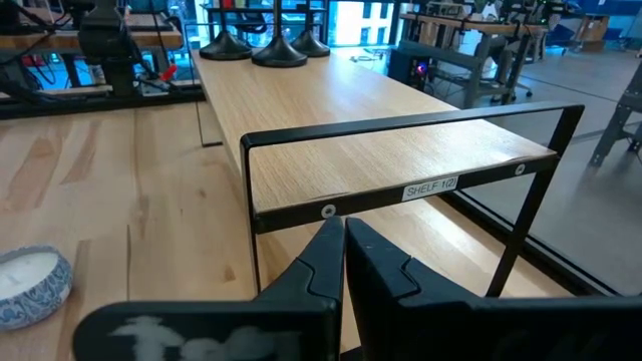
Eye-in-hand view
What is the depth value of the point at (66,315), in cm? About 25.6 cm.
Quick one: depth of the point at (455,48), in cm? It's 308.4 cm away.
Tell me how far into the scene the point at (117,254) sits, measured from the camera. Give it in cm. Roughly 31.5 cm.
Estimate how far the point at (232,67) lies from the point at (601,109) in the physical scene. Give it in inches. Around 147.9 in, point to point.
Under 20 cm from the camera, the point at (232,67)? No.
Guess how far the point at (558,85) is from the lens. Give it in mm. I'd say 3245 mm.
